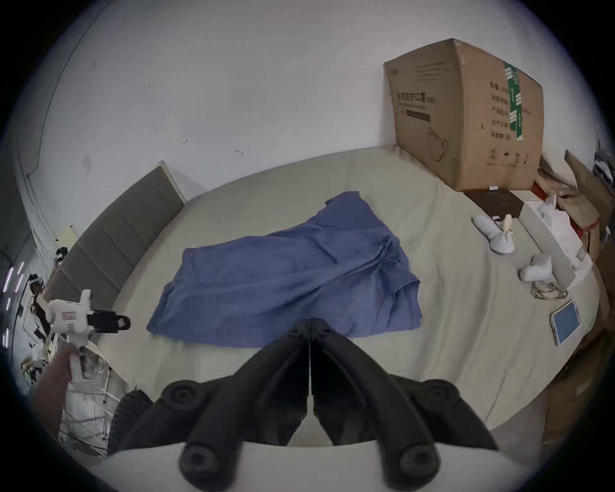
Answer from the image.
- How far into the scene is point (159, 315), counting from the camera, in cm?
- 38.7 centimetres
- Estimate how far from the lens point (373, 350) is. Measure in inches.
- 9.2 inches
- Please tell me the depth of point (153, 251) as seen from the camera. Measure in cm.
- 72.8 centimetres
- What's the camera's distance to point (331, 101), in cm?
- 76.3 centimetres
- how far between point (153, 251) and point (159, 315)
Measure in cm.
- 53.6 centimetres
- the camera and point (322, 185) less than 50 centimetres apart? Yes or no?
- no
